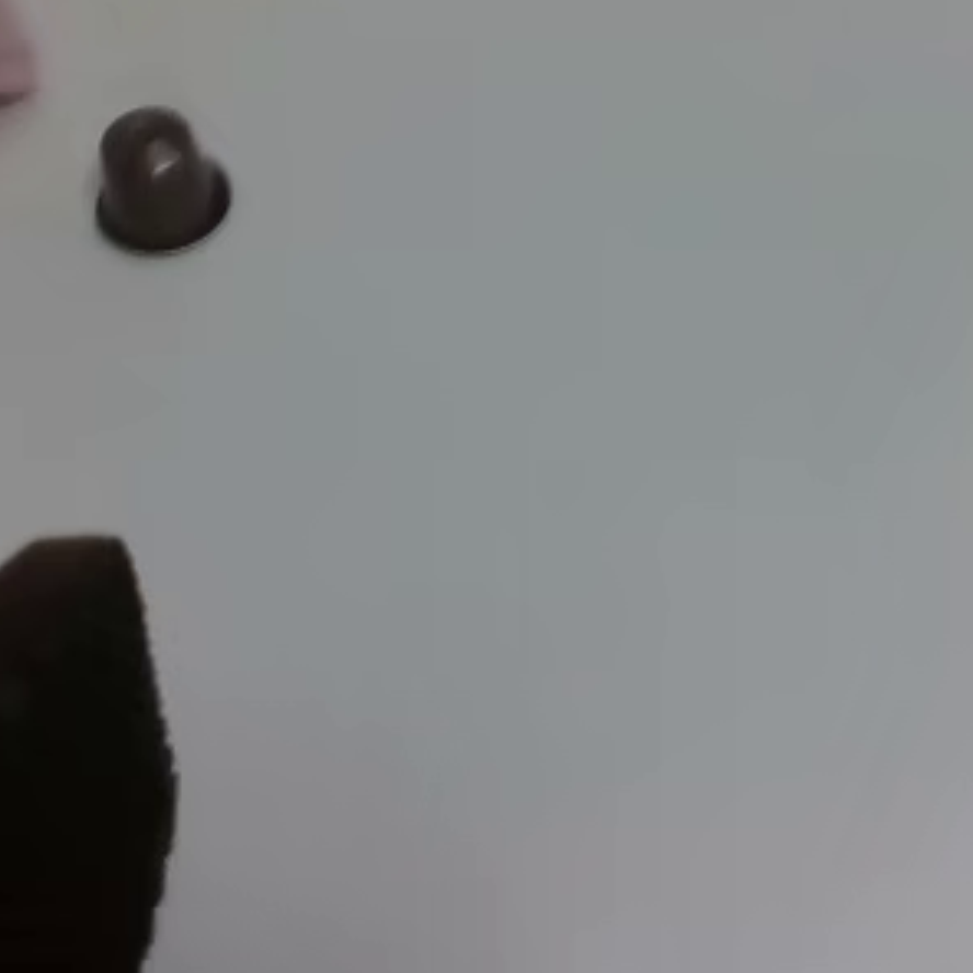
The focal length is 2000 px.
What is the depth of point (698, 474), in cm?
33.5
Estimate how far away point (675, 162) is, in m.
0.380
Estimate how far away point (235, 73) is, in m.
0.392
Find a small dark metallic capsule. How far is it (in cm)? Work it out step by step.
Location: (159, 189)
Endpoints: (162, 110), (162, 251)
Size in the image = 251 - 110 = 141 px
Real size ≈ 2.7 cm
Distance = focal length · real size / size in the image = 2000 · 2.7 / 141 = 38.3 cm
